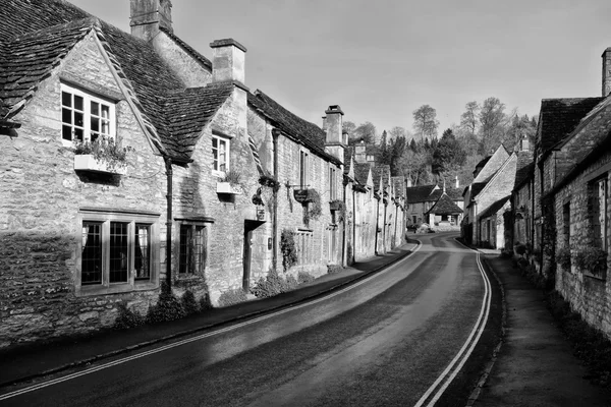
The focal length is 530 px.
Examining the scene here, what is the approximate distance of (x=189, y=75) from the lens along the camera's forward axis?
23.7 metres

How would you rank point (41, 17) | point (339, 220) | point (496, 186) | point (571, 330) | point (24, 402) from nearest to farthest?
point (24, 402) < point (571, 330) < point (41, 17) < point (339, 220) < point (496, 186)

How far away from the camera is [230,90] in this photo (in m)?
19.3

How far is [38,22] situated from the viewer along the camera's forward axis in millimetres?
16391

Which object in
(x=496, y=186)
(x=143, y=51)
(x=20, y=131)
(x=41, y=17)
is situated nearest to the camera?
(x=20, y=131)

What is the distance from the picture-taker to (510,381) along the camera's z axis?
9812 millimetres

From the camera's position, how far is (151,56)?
22.9m

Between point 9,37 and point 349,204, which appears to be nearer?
point 9,37

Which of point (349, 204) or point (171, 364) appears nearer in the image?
point (171, 364)

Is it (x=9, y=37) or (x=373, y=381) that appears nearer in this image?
(x=373, y=381)

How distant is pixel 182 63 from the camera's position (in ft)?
78.1

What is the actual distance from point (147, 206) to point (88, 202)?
83.1 inches

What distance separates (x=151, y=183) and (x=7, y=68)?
179 inches

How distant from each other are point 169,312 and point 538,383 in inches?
394

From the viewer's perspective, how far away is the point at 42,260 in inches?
464

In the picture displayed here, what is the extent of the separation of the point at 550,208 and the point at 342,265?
16.2m

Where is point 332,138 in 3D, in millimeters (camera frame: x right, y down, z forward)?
(1842, -4413, 36094)

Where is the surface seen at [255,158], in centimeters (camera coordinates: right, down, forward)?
(-203, -183, 2131)

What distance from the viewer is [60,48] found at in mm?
12750

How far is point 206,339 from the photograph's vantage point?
12953mm

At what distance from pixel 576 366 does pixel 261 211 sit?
13.1 m

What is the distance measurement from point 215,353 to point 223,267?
7387mm

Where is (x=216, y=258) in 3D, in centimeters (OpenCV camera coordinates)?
(-306, 191, 1819)
